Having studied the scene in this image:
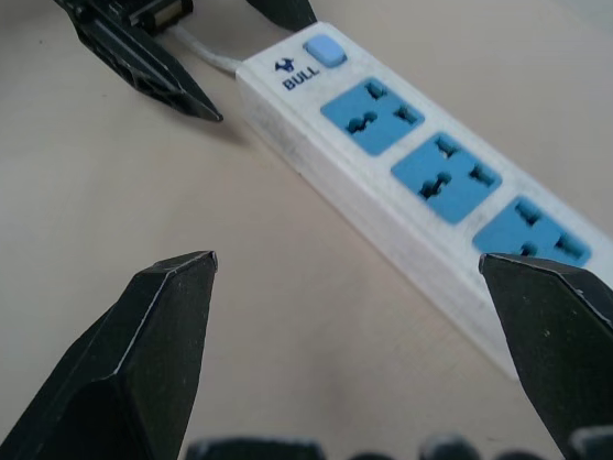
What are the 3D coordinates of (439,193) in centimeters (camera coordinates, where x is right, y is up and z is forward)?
(5.4, 1.5, 17.5)

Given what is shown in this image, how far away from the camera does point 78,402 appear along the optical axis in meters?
0.06

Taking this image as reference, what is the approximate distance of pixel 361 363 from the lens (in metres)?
0.17

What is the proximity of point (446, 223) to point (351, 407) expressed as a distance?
7.9 cm

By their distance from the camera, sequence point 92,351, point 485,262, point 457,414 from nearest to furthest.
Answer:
point 92,351
point 485,262
point 457,414

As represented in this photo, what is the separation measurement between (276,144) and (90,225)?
0.311 ft

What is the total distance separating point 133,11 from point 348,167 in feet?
0.43

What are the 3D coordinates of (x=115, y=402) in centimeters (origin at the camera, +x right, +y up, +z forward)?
(-2.6, -2.3, 5.9)

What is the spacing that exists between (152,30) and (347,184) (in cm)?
13.4

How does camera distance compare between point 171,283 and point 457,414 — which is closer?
point 171,283

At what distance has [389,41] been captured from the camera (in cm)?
26.5

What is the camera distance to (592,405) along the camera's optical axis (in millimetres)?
67

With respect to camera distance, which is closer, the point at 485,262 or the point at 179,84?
the point at 485,262

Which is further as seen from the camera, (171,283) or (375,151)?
(375,151)

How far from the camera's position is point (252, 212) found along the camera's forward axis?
206 millimetres

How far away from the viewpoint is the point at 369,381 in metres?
0.17

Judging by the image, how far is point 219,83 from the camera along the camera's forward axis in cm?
24.4

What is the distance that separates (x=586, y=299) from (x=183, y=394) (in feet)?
0.23

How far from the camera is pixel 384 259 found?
0.20 meters

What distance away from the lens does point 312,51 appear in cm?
20.7

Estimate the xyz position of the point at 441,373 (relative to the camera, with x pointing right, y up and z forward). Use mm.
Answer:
(54, -57, 173)

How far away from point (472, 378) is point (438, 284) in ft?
0.13

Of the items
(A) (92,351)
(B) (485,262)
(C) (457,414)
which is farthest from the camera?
(C) (457,414)
